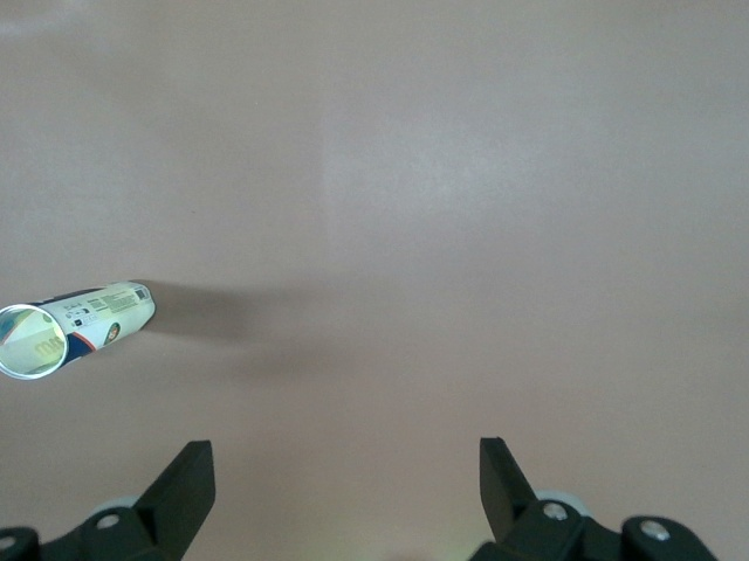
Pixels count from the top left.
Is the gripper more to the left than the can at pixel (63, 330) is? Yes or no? No.
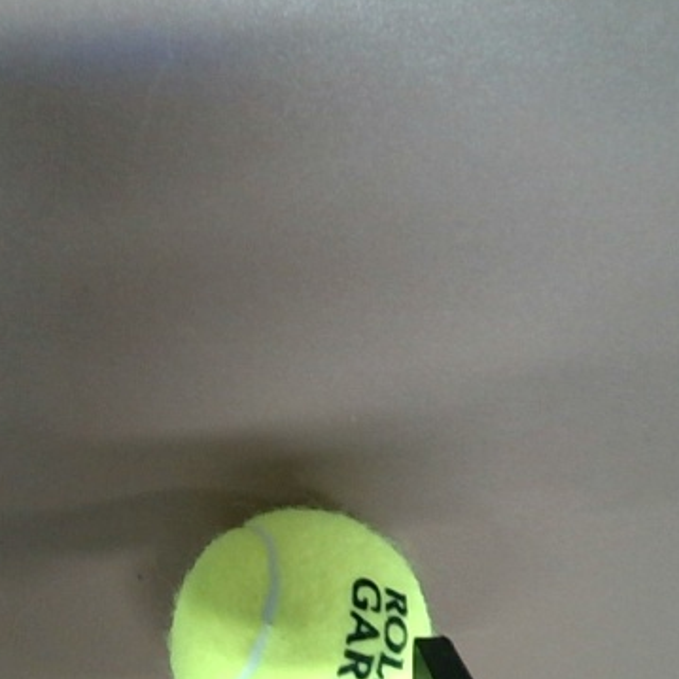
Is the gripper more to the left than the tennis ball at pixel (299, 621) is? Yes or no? Yes.
